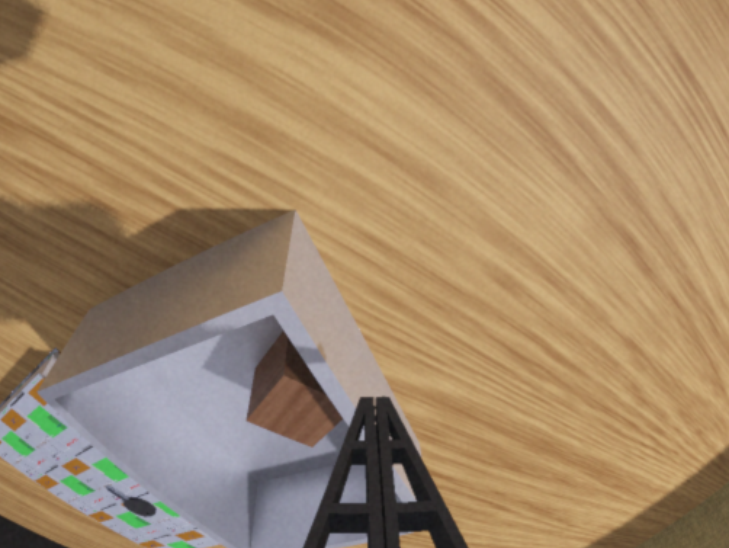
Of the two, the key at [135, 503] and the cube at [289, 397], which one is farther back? the key
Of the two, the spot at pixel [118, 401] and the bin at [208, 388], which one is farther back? the bin at [208, 388]
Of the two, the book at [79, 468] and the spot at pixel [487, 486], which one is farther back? the spot at pixel [487, 486]
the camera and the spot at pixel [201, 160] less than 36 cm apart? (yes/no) yes
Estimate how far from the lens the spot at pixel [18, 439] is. 23.1 cm
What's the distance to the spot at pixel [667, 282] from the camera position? 22.6 cm
